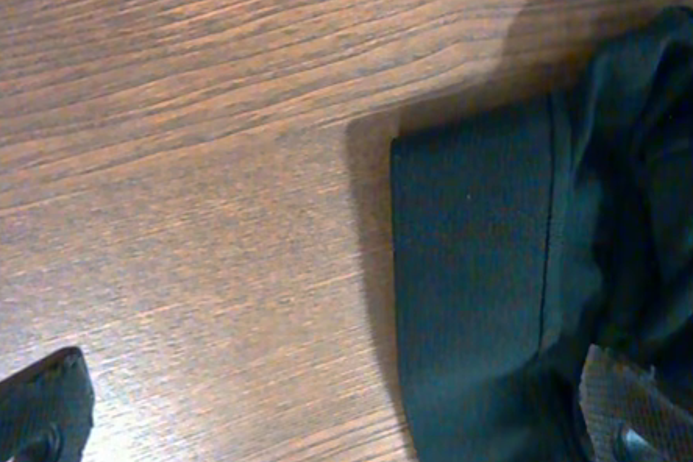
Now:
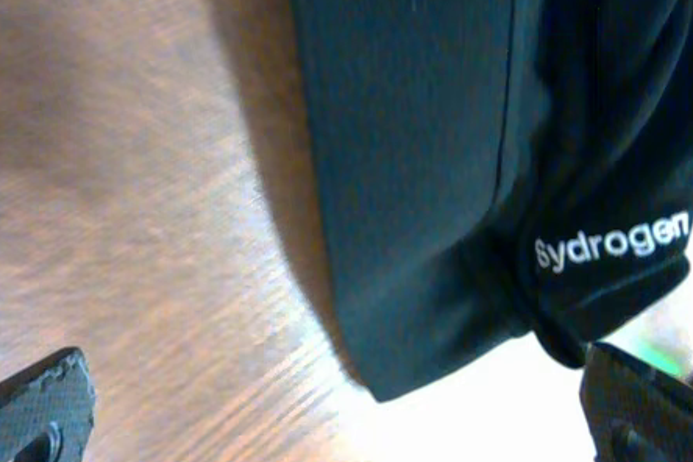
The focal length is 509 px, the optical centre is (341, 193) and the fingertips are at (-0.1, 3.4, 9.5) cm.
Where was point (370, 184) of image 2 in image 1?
[431, 306]
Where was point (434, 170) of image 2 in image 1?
[479, 307]
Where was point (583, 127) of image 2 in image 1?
[631, 306]
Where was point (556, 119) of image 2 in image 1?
[609, 297]
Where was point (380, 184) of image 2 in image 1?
[438, 307]
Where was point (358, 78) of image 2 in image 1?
[427, 235]
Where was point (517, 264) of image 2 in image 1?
[572, 410]
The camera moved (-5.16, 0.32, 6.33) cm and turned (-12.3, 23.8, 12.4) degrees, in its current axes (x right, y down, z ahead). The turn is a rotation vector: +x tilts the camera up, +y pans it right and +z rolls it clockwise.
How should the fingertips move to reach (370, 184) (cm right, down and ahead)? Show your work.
Match in image 1: (431, 306)
Lens distortion: small
With the camera's turn undone = (431, 306) rotated by (12.3, -23.8, -12.4) degrees = (228, 196)
Parallax in x = 228 − 370 = -142 px
Pixels from centre = 228 − 341 = -113 px
Depth = (focal length × move right − pixels from centre × move ahead) ÷ parallax = (509 × (-5.16) − (-113) × 6.33) ÷ (-142) = (-2626.44 − (-715.29)) ÷ (-142) = -1911.15 ÷ (-142) = 13.5 cm
Right of the camera = (x − centre x) × depth ÷ focal length = (370 − 341) × 13.5 ÷ 509 = 0.8 cm
Down from the camera = (y − centre y) × depth ÷ focal length = (184 − 193) × 13.5 ÷ 509 = -0.2 cm
From the fingertips = (right, down, depth) − fingertips = (0.8, -0.2, 13.5) − (-0.1, 3.4, 9.5) = (0.9, -3.6, 4.0) cm
Would the fingertips close on that exact spot? no
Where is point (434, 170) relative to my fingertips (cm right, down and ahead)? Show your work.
Match in image 1: (479, 307)
Lens distortion: small
With the camera's turn undone = (479, 307) rotated by (12.3, -23.8, -12.4) degrees = (273, 185)
Parallax in x = 273 − 434 = -161 px
Pixels from centre = 273 − 341 = -68 px
Depth = (focal length × move right − pixels from centre × move ahead) ÷ parallax = (509 × (-5.16) − (-68) × 6.33) ÷ (-161) = (-2626.44 − (-430.44)) ÷ (-161) = -2196 ÷ (-161) = 13.6 cm
Right of the camera = (x − centre x) × depth ÷ focal length = (434 − 341) × 13.6 ÷ 509 = 2.5 cm
Down from the camera = (y − centre y) × depth ÷ focal length = (170 − 193) × 13.6 ÷ 509 = -0.6 cm
From the fingertips = (right, down, depth) − fingertips = (2.5, -0.6, 13.6) − (-0.1, 3.4, 9.5) = (2.6, -4.0, 4.1) cm
Would the fingertips close on that exact spot? no
